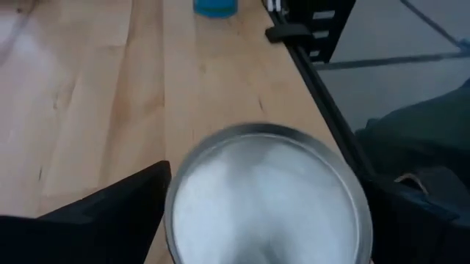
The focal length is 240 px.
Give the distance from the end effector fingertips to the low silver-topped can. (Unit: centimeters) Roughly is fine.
3 centimeters
